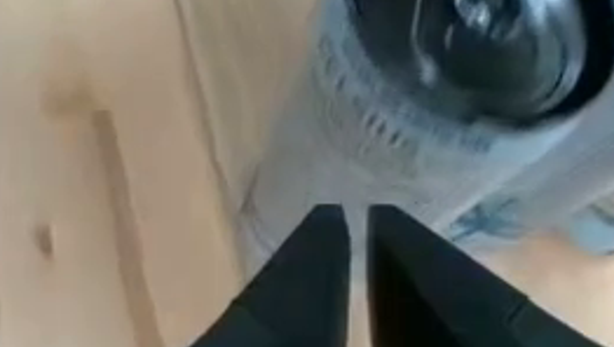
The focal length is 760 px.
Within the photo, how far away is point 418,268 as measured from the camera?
8.4cm

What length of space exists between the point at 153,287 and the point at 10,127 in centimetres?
11.9

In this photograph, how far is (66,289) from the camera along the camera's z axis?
39.7 centimetres

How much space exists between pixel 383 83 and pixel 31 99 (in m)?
0.339

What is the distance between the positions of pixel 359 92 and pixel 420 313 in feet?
0.227

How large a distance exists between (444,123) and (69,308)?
0.310 metres

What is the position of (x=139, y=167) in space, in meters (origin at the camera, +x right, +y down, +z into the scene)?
(-0.094, -0.004, 0.426)

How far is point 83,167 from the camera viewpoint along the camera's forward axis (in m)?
0.420

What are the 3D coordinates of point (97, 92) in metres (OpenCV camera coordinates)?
(-0.121, -0.047, 0.436)

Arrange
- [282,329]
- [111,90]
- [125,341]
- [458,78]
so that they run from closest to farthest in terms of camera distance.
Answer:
[282,329], [458,78], [125,341], [111,90]

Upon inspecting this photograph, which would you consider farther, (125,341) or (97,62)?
(97,62)

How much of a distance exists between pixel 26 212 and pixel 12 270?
32 mm

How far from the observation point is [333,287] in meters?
0.079

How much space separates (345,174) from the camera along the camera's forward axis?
16.6 cm

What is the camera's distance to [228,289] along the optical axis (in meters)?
0.414

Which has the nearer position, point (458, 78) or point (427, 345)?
point (427, 345)

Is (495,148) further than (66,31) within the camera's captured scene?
No

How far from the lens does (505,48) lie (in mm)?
137

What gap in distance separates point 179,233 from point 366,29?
0.301m

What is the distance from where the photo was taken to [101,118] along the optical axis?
1.414 feet

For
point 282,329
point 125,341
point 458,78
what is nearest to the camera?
point 282,329

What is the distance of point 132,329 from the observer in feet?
1.305

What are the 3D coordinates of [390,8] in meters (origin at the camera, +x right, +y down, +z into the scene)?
(0.015, -0.030, 0.136)
